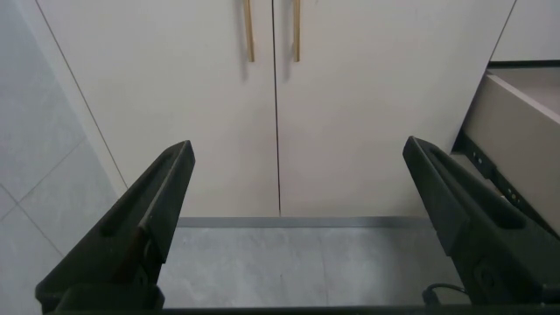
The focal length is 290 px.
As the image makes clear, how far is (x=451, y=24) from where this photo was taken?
48.5 cm

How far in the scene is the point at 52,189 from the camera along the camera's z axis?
0.554 metres

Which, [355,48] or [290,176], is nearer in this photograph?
[355,48]

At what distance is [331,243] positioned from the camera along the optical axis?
881 mm

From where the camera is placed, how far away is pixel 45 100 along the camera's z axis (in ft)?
1.758

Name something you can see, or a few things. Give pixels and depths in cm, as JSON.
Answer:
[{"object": "cabinet doors", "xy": [282, 96], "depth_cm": 58.1}]

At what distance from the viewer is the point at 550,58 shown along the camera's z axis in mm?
521

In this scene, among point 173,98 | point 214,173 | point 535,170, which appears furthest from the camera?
point 214,173

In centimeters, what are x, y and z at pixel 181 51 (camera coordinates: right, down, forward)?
(-18.2, -20.6, 52.5)

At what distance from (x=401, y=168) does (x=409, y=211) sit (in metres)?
0.174

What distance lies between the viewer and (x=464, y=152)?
24.87 inches

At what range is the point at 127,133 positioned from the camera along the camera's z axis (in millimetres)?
643

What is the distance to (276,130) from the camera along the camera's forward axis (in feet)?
2.080

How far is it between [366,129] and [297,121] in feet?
0.508

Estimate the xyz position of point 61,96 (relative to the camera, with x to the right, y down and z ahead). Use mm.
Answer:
(-449, -133, 574)

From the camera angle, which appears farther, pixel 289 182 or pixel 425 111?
pixel 289 182

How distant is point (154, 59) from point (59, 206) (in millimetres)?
359

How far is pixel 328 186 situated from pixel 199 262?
0.447m
